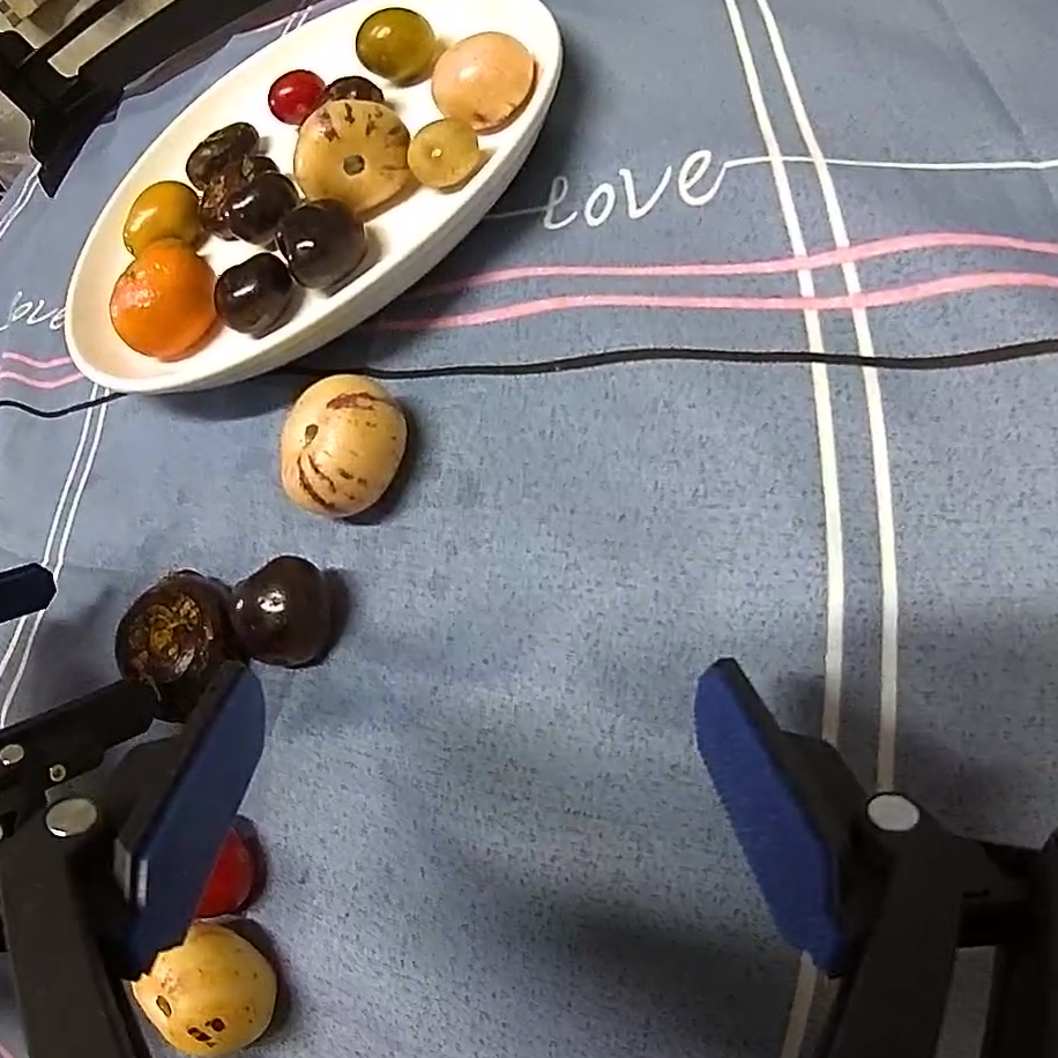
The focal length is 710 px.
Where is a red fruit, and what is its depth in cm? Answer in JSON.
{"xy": [297, 90], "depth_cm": 30.4}
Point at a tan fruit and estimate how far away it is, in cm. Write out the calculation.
Location: (342, 434)
Edges: (309, 510), (374, 381)
Apparent size = sqrt((374 - 309)^2 + (510 - 381)^2) = 144 px
Actual size: about 4.1 cm
Distance from the camera = focal length * actual size / apparent size = 710 * 4.1 / 144 = 20.2 cm
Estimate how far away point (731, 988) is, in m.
0.115
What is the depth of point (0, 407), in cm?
34.2
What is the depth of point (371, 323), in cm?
24.3
